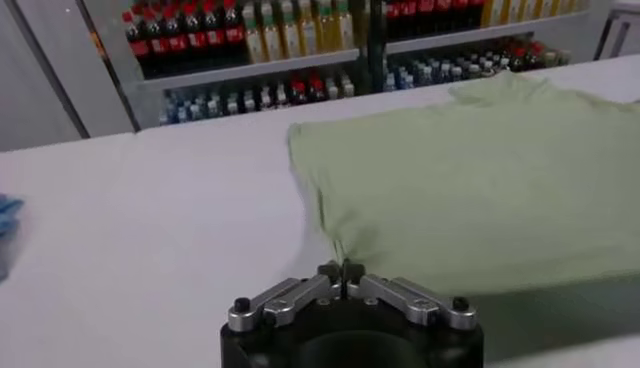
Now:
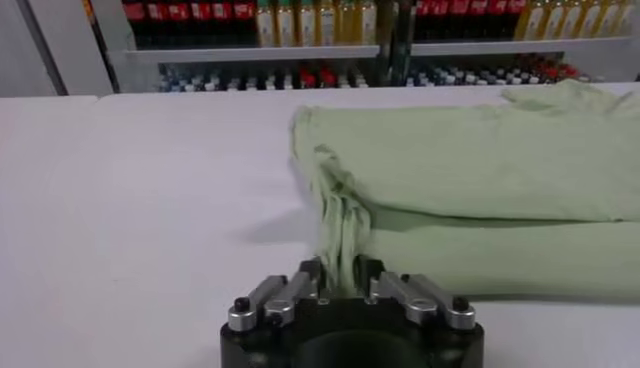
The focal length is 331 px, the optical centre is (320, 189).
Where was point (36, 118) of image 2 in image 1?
[94, 156]
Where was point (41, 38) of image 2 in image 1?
[56, 77]
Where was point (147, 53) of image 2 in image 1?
[154, 82]
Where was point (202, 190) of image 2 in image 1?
[227, 195]
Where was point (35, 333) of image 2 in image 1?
[148, 286]
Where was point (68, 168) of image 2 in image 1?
[131, 190]
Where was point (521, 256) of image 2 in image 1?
[436, 212]
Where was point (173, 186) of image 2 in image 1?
[207, 194]
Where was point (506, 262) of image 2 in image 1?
[424, 217]
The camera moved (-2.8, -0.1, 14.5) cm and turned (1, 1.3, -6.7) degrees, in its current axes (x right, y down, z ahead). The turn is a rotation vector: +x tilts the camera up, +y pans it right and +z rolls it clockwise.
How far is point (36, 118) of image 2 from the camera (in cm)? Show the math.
Match in image 1: (94, 156)
Lens distortion: small
Corrected for the turn = (94, 156) rotated by (-1, -1.3, 6.7) degrees = (89, 134)
Disparity in x = 89 - 36 = 53 px
Pixels from centre = 89 - 320 = -231 px
Depth = (focal length * move right - pixels from centre * move ahead) / disparity = (331 * (-2.8) - (-231) * 14.5) / 53 = (-926.8 - (-3349.5)) / 53 = 2422.7 / 53 = 45.7 cm
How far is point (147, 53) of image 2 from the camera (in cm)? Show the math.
Match in image 1: (154, 82)
Lens distortion: small
Corrected for the turn = (154, 82) rotated by (-1, -1.3, 6.7) degrees = (159, 68)
Disparity in y = 68 - 53 = 15 px
Pixels from centre = 68 - 189 = -121 px
Depth = (focal length * move down - pixels from centre * move ahead) / disparity = (331 * (-0.1) - (-121) * 14.5) / 15 = (-33.1 - (-1754.5)) / 15 = 1721.4 / 15 = 114.8 cm
